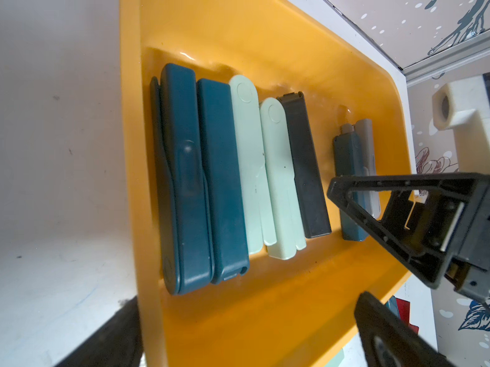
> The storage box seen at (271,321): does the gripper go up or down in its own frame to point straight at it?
For pointing at the storage box seen at (271,321), the required vertical shift in the end effector's frame is down.
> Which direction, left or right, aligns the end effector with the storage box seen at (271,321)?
In the photo, the storage box seen at (271,321) is found to the right of the gripper.
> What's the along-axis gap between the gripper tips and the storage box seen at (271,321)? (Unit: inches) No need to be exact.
Projected onto the approach axis, the distance from the fingertips to the storage box seen at (271,321) comes to 2 inches.
